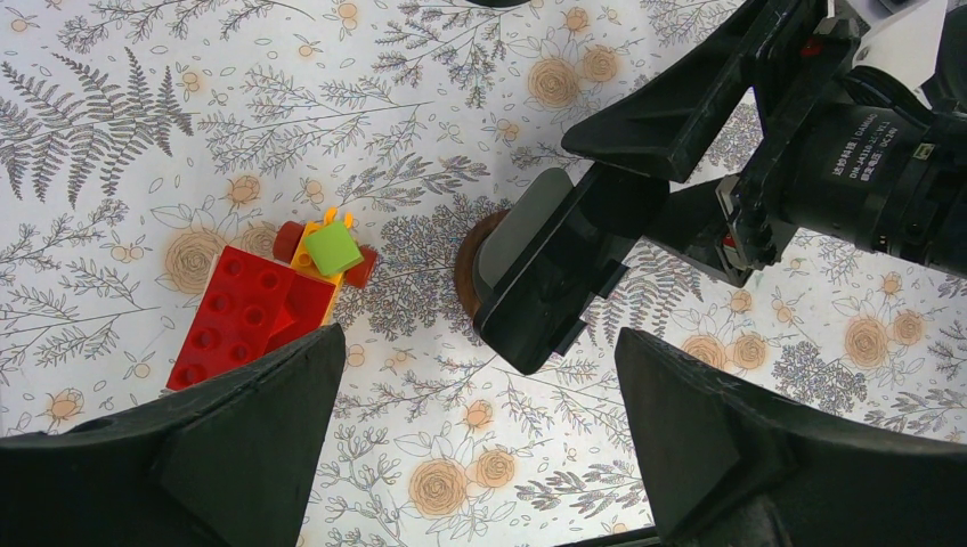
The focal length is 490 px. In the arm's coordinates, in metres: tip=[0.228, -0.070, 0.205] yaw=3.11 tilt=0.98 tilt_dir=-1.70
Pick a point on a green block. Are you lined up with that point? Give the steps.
Green block: at (331, 244)
Going straight down, the gripper lands at: (437, 334)
Offset right in the picture ≈ -0.065 m
Offset up in the picture ≈ 0.051 m
Picture right, in the arm's axes = (cos(yaw), sin(yaw)) = (cos(3.11), sin(3.11)) = (-1.000, 0.032)
Picture up, in the arm's axes = (-sin(yaw), cos(yaw)) = (-0.032, -1.000)
Move = offset right × picture right + offset up × picture up = -0.065 × (-1.000, 0.032) + 0.051 × (-0.032, -1.000) = (0.063, -0.053) m
New position = tip + move = (0.228, -0.070) + (0.063, -0.053) = (0.291, -0.123) m
Length of the move = √(0.063² + (-0.053)²) = 0.082 m
Lined up (within 0.02 m)? 0.082 ≥ 0.02, so no
